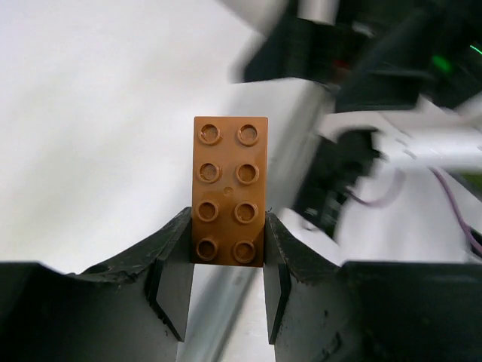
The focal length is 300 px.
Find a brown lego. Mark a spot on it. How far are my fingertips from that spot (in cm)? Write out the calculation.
Where the fingertips would meet: at (228, 216), depth ≈ 14.9 cm
Brown lego: at (230, 143), depth ≈ 12.6 cm
Forward = object depth − fingertip depth = 12.6 − 14.9 = -2.3 cm
Right of the fingertips ≈ 0.1 cm
Down from the fingertips ≈ -3.4 cm
Total distance = √(forward² + right² + down²) = √((-2.3)² + 0.1² + (-3.4)²) = 4.1 cm
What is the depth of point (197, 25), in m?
0.609
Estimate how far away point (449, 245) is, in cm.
71.8
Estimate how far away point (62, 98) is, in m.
0.438
